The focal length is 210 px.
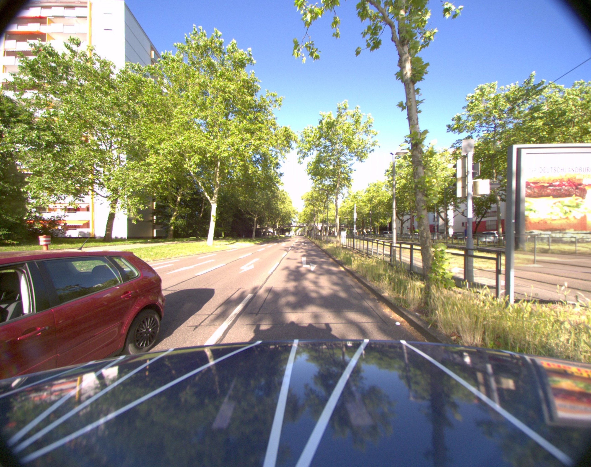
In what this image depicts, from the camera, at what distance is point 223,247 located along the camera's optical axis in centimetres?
2280

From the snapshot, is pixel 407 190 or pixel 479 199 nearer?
pixel 479 199

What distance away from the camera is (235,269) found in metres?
10.3

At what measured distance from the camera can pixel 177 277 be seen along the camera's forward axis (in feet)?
28.8

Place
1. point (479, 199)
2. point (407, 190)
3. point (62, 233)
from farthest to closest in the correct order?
point (407, 190) → point (62, 233) → point (479, 199)

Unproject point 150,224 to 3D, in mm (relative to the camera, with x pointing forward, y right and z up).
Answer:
(40974, -28893, 2177)

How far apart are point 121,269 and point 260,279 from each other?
526cm

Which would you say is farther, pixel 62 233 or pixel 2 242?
pixel 62 233

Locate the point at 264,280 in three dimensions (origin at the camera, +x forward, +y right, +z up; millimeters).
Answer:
(7701, -1197, -1653)

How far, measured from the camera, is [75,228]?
35.4 metres

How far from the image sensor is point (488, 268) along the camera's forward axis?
370cm

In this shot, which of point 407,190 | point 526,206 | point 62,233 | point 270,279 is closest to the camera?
point 526,206

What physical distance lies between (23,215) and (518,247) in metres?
24.5

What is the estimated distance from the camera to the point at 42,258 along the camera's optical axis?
455 inches

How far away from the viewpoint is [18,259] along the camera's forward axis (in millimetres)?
10890

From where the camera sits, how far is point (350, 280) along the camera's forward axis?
7124 millimetres

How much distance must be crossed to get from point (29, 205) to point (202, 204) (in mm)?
25827

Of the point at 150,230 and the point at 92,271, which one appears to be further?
the point at 150,230

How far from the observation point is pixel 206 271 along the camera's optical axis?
10.1 metres

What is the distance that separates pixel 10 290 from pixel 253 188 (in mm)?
26145

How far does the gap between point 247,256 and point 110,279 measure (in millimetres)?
14028

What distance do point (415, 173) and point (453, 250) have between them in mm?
15388

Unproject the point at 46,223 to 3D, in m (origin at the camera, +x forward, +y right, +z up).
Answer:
(17.15, -20.65, 0.99)
